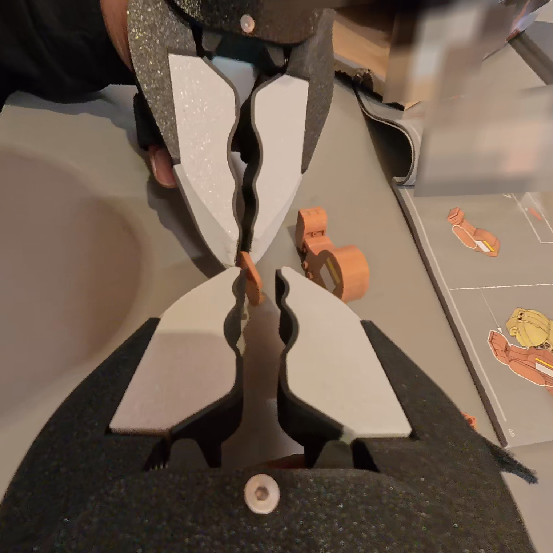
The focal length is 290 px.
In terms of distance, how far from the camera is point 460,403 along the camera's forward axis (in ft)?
0.56

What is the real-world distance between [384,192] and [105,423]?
0.802 feet

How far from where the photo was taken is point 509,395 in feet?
0.57

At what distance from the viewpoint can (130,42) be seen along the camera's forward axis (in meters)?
0.11

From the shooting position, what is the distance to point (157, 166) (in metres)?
0.15

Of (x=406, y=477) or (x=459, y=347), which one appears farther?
(x=459, y=347)

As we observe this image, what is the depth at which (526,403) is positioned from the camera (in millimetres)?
174

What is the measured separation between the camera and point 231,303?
10.1 centimetres

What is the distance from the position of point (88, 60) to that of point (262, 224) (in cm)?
18.4

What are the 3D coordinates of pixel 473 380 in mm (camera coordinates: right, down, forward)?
(117, 63, 179)

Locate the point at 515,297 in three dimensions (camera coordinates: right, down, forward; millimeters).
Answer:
(164, 16, 212)

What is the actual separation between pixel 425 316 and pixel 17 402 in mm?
232

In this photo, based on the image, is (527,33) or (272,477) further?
(527,33)

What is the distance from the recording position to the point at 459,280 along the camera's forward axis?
0.21 metres

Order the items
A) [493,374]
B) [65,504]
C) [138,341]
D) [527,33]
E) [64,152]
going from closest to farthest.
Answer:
[65,504] < [138,341] < [493,374] < [64,152] < [527,33]

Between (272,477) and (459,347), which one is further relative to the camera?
(459,347)

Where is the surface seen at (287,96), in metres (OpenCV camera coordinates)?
(0.004, -0.082, 0.141)

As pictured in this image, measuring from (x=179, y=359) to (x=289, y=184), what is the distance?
0.338ft

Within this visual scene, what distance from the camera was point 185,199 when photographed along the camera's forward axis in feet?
0.45

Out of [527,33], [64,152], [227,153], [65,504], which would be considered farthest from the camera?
[527,33]

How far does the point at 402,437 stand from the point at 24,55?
0.30 metres

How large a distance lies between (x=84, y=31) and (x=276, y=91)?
0.15 metres

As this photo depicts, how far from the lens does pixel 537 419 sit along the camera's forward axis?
17.0 centimetres
